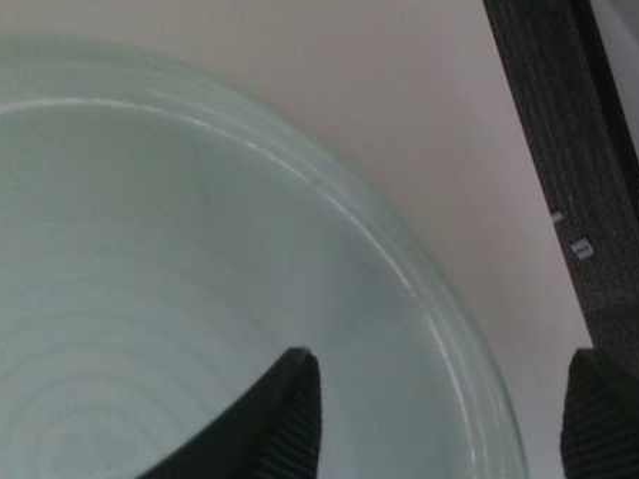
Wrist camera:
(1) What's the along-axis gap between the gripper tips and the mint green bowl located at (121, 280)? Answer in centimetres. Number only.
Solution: 2.9
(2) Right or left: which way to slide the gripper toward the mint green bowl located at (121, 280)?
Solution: left
